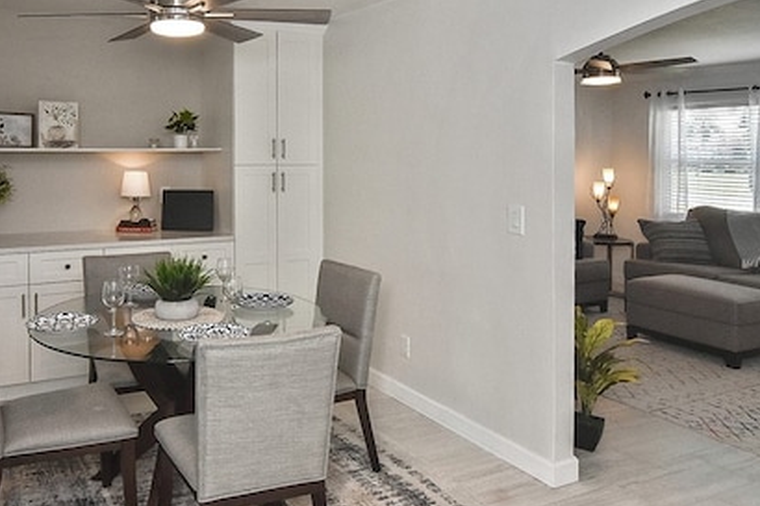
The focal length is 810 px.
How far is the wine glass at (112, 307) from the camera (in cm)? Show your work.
Endpoints: (114, 278), (114, 336)
True size ≈ 23.8 cm
Size in the image = 336 - 278 = 58 px
Distance from the camera = focal length × true size / size in the image = 810 × 23.8 / 58 = 332.4 cm
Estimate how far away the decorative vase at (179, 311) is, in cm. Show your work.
Endpoints: (154, 310), (200, 308)
True size ≈ 18.9 cm
Size in the image = √((200 - 154)² + (310 - 308)²) = 46 px
Distance from the camera = focal length × true size / size in the image = 810 × 18.9 / 46 = 332.8 cm
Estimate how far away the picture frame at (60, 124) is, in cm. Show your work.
Endpoints: (58, 101), (58, 148)
True size ≈ 30.1 cm
Size in the image = 148 - 101 = 47 px
Distance from the camera = focal length × true size / size in the image = 810 × 30.1 / 47 = 518.7 cm
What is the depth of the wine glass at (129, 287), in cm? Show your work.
Endpoints: (127, 265), (136, 305)
True size ≈ 18.9 cm
Size in the image = √((136 - 127)² + (305 - 265)²) = 41 px
Distance from the camera = focal length × true size / size in the image = 810 × 18.9 / 41 = 373.4 cm
